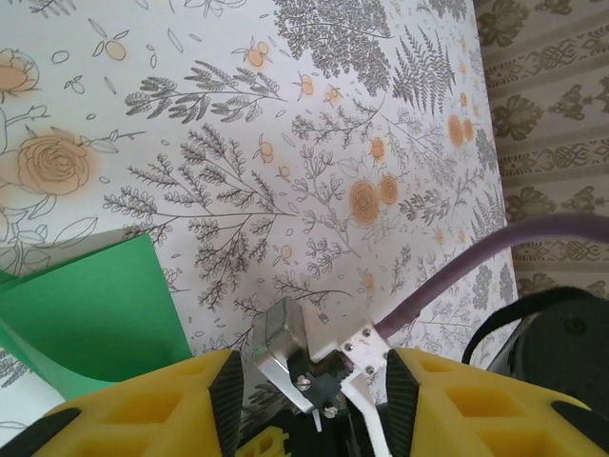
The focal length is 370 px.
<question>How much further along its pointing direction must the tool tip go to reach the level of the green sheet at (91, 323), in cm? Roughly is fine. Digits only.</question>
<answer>6</answer>
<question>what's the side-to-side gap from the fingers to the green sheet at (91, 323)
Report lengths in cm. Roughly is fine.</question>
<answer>left by 10</answer>
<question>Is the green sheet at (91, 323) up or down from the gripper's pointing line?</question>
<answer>down</answer>
